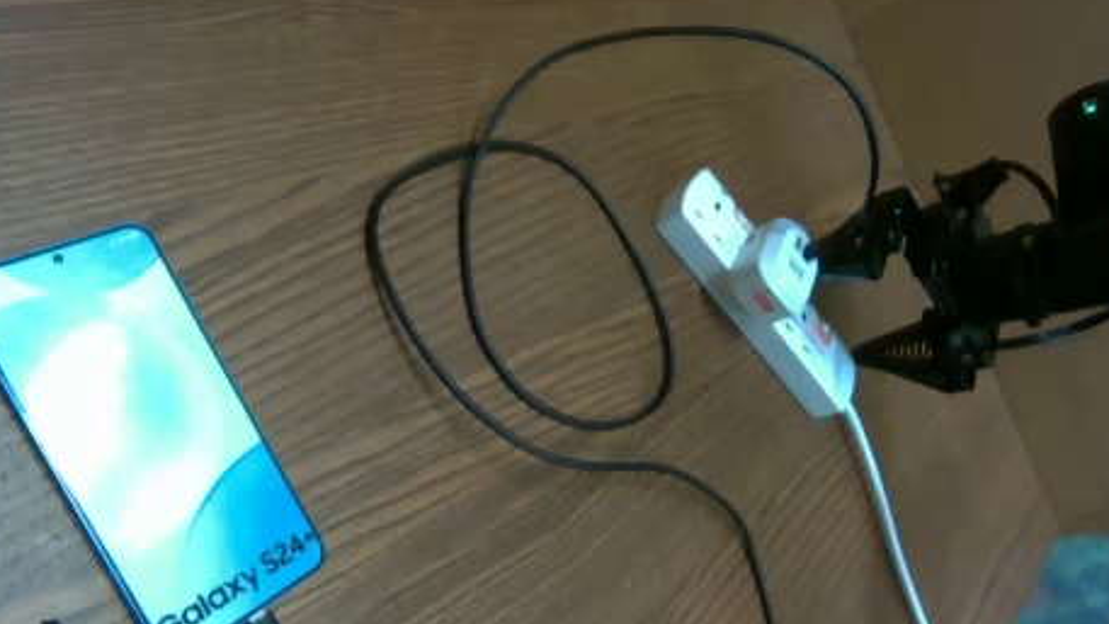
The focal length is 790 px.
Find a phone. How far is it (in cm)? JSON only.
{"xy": [78, 314], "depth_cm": 29.1}
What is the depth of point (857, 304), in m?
0.682
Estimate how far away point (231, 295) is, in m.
0.338
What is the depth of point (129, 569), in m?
0.283
